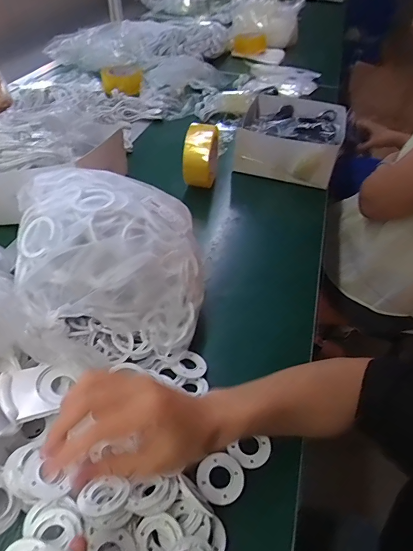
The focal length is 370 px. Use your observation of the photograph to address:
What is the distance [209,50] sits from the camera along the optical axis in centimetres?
121.2

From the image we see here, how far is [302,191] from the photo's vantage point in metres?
0.722

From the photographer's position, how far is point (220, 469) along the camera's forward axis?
360 millimetres

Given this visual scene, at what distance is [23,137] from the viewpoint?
57.3 centimetres

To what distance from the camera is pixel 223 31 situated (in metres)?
1.175

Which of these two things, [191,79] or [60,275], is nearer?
[60,275]

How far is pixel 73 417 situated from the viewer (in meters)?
0.268

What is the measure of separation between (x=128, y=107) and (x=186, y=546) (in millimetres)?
919

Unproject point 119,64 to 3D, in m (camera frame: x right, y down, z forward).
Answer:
(-0.259, -0.629, 1.105)

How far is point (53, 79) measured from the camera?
1025 millimetres

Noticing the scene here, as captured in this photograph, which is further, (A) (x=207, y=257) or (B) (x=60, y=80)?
(B) (x=60, y=80)

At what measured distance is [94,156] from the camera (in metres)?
0.658

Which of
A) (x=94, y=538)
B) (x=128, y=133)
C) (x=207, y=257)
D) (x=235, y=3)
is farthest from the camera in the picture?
(x=235, y=3)

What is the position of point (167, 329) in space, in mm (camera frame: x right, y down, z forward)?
(-48, 67, 458)

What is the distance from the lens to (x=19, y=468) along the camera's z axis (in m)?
0.324

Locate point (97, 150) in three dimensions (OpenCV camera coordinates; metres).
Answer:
(-0.193, -0.221, 0.656)

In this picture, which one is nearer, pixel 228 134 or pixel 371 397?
pixel 371 397

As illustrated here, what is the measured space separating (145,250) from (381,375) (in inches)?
10.86

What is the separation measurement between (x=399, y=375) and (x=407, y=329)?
0.510 metres

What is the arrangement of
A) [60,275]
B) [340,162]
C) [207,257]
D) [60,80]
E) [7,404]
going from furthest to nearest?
[340,162] > [60,80] > [207,257] > [60,275] > [7,404]

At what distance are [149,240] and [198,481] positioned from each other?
0.254m

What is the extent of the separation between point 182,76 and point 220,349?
839 millimetres

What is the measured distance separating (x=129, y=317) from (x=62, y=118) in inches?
15.53
